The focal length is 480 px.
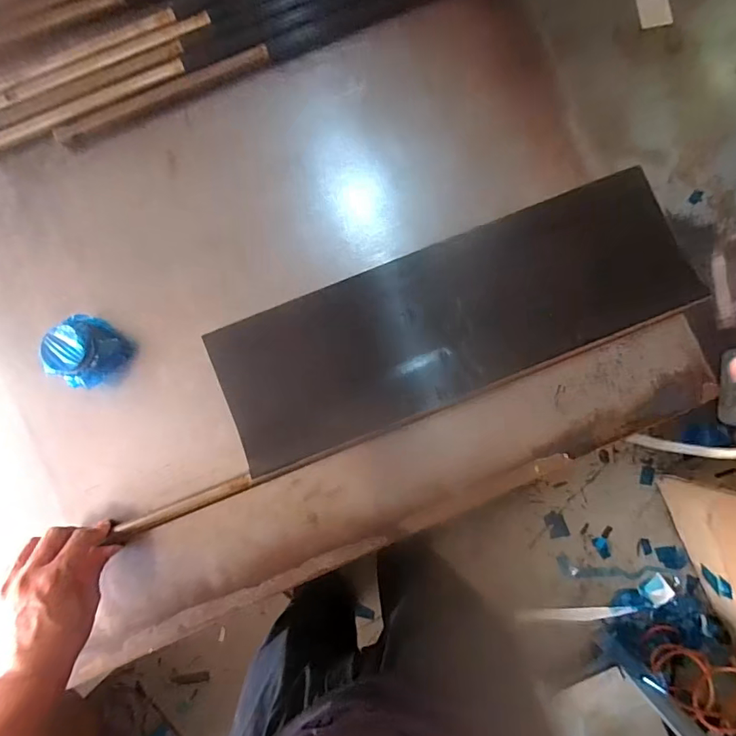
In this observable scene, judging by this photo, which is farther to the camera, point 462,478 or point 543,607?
point 543,607

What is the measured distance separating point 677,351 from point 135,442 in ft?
2.025

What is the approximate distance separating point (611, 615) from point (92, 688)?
4.658 ft

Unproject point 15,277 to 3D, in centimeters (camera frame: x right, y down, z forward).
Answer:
(-39.5, -10.1, 53.8)

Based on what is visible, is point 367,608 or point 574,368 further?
point 367,608

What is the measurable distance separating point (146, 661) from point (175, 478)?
3.703 ft

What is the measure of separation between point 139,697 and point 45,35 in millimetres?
1526

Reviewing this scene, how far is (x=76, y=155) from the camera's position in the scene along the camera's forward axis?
1.793 ft

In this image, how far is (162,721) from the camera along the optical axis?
1.352 m

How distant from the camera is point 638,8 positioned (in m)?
1.350

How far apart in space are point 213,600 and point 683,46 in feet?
5.992

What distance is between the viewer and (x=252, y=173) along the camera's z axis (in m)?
0.546

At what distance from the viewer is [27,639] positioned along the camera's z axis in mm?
433

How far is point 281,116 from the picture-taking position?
0.546 meters

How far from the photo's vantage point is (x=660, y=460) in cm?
131.0

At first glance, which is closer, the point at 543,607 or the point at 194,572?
the point at 194,572

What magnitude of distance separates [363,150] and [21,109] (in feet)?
1.282

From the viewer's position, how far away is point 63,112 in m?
0.543

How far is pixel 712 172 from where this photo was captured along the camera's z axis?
4.367ft

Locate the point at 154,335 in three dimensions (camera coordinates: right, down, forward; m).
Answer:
(-0.241, -0.037, 0.542)

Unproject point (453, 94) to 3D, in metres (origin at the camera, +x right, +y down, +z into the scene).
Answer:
(0.099, -0.318, 0.559)
